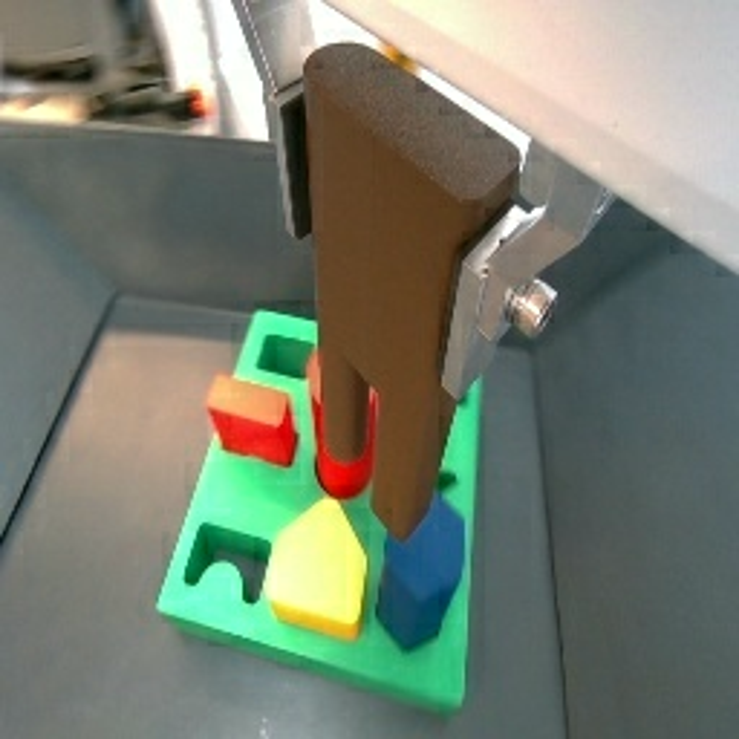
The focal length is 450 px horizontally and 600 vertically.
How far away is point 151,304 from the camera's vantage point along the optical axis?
534 mm

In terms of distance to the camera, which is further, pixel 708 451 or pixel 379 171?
pixel 708 451

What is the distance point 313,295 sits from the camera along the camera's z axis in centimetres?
50.5

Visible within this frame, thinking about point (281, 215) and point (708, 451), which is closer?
point (708, 451)

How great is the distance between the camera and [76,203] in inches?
18.99

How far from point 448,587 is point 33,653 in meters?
0.35

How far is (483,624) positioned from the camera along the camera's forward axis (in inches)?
14.95

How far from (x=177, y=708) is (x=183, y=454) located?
0.17 metres

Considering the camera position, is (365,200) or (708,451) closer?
(365,200)

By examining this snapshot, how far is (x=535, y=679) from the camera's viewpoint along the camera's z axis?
362mm

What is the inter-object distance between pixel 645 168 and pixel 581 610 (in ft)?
1.22

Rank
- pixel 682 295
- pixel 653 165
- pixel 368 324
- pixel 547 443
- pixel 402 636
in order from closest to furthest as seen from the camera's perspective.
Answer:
pixel 653 165, pixel 368 324, pixel 402 636, pixel 682 295, pixel 547 443

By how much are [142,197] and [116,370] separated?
14.3 cm

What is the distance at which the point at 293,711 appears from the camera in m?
0.35

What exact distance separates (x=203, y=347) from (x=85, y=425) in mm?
132

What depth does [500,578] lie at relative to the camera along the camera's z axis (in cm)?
39.7

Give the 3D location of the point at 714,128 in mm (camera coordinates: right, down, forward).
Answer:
(45, -23, 57)

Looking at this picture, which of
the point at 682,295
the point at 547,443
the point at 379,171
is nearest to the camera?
the point at 379,171

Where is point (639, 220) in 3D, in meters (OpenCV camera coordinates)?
(0.263, -0.105, 0.421)

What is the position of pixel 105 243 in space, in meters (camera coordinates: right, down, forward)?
(-0.288, -0.106, 0.504)

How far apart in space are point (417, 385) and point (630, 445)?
1.049 ft

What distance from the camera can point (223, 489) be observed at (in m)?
0.38

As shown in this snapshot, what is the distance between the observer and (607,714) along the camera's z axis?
32.4cm
